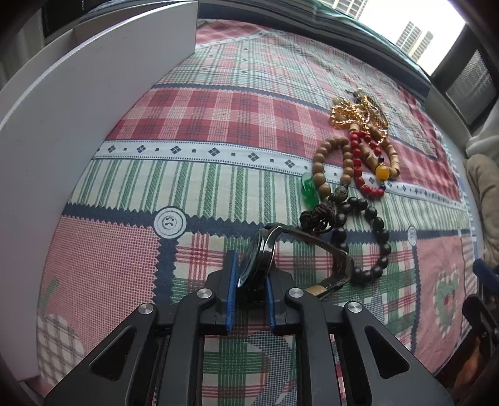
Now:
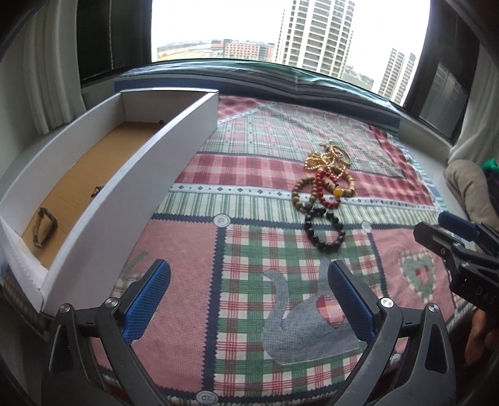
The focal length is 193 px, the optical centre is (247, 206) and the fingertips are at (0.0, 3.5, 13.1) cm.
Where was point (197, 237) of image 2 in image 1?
[124, 260]
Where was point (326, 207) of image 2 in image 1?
[366, 198]
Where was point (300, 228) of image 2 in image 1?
[324, 241]
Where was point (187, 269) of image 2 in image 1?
[109, 323]
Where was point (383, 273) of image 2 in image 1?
[418, 310]
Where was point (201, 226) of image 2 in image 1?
[130, 234]
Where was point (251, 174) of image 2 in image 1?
[240, 121]
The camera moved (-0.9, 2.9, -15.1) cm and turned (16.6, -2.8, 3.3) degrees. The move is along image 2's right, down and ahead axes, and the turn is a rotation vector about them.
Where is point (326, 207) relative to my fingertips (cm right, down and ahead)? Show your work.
In image 1: (366, 198)
Lens distortion: too large to triangulate
Depth ≈ 30.7 cm
Right of the camera ≈ 13.3 cm
Down from the camera ≈ 0.2 cm
From the fingertips = (right, down, depth) − fingertips = (13.3, 0.2, 30.7) − (0.0, 3.5, 13.1) = (13.3, -3.3, 17.6) cm
Is that point where the fingertips would close? no
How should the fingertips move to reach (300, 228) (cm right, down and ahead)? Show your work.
In image 1: (324, 241)
Lens distortion: small
With the camera's turn undone = (324, 241) rotated by (-16.6, 2.8, -3.3) degrees = (348, 300)
Disparity in y = 300 − 228 = 72 px
Pixels from centre = 300 − 206 = 94 px
Depth = (focal length × move down − pixels from centre × move ahead) ÷ disparity = (193 × 2.9 − 94 × (-15.1)) ÷ 72 = (559.7 − (-1419.4)) ÷ 72 = 1979.1 ÷ 72 = 27.5 cm
Right of the camera ≈ 7.7 cm
Down from the camera ≈ 3.2 cm
From the fingertips = (right, down, depth) − fingertips = (7.7, 3.2, 27.5) − (0.0, 3.5, 13.1) = (7.7, -0.3, 14.4) cm
Is that point where the fingertips would close? no
